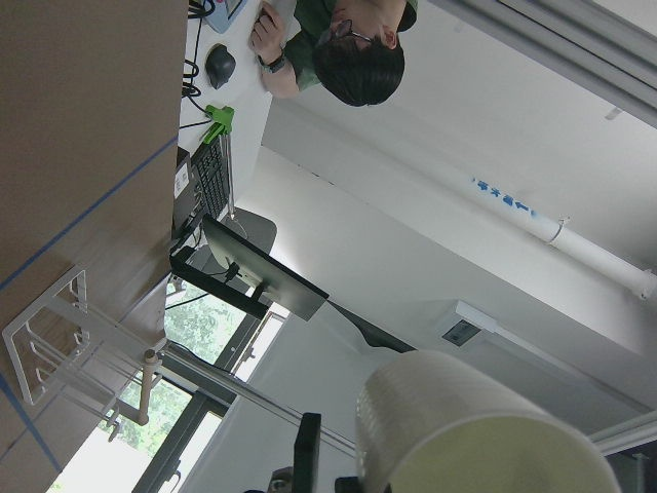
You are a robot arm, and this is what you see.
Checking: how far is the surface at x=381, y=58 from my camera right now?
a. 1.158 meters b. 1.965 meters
a.
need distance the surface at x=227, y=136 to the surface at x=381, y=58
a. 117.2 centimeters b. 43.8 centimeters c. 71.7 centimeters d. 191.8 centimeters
b.
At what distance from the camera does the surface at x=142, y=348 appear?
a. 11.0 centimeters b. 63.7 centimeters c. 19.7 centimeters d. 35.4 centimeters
b.
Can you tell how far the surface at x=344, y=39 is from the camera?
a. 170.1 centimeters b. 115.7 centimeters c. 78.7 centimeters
b.
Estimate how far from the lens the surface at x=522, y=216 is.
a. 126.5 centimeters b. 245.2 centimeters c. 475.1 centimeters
b.
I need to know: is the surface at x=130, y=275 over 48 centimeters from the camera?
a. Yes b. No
a.
